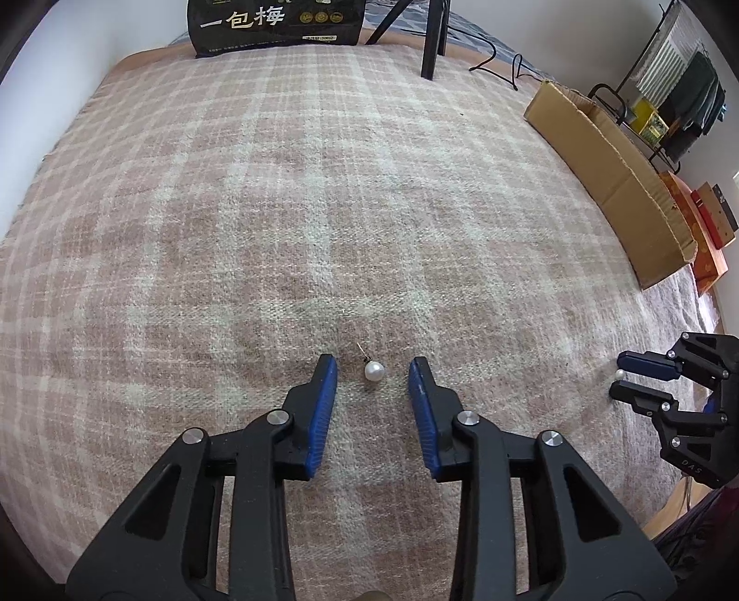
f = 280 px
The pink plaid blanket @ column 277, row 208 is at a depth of 14.6 cm.
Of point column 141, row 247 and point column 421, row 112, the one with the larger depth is point column 421, row 112.
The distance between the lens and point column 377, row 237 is 15.0 cm.
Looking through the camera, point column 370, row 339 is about 12.8 cm away.
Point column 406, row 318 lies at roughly 13.5 cm from the camera.
